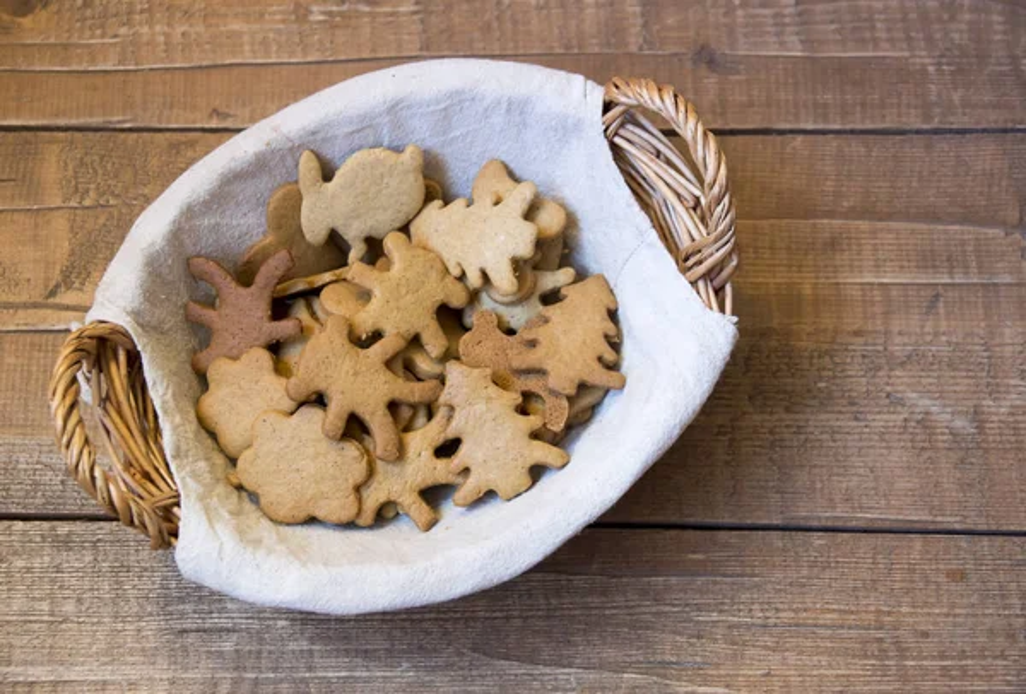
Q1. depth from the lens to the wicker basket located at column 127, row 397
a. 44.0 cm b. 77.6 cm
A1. b.

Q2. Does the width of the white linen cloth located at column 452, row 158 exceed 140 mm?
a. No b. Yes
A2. b.

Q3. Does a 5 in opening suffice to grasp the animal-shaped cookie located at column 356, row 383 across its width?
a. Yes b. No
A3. a.

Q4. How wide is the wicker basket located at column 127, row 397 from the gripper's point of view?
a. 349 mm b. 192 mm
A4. a.

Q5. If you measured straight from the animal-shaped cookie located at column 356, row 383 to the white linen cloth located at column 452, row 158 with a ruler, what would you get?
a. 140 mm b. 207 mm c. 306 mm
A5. a.

